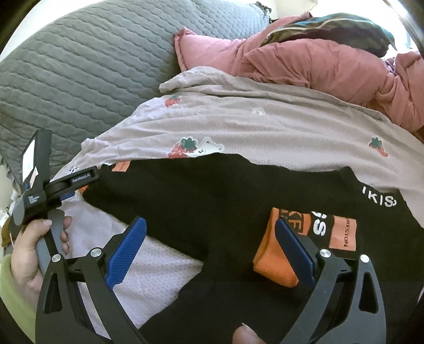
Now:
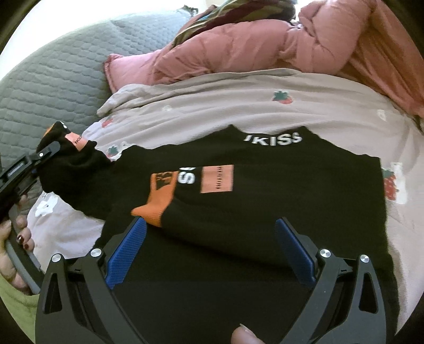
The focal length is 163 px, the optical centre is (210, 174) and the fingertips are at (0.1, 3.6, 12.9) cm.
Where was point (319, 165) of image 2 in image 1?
[404, 234]
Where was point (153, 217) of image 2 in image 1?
[286, 277]
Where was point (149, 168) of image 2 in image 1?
[259, 195]
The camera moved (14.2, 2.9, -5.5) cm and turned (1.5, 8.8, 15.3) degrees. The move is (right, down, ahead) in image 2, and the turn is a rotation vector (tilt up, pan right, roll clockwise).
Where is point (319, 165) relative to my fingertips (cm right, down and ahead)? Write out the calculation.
Same point in image 1: (404, 234)
Lens distortion: too large to triangulate
Estimated depth ≈ 18.8 cm
Right of the camera ≈ 15.1 cm
Down from the camera ≈ -1.3 cm
From the fingertips = (right, down, depth) − fingertips = (15.1, -1.3, 18.8) − (0.1, 3.6, 12.9) = (15.0, -4.9, 5.9) cm
Is that point where the fingertips would close? no
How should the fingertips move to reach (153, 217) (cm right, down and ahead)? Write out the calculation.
Same point in image 1: (286, 277)
Lens distortion: too large to triangulate
Estimated depth ≈ 18.1 cm
Right of the camera ≈ -6.8 cm
Down from the camera ≈ 5.1 cm
From the fingertips = (right, down, depth) − fingertips = (-6.8, 5.1, 18.1) − (0.1, 3.6, 12.9) = (-6.9, 1.5, 5.2) cm
Is that point where the fingertips would close? no
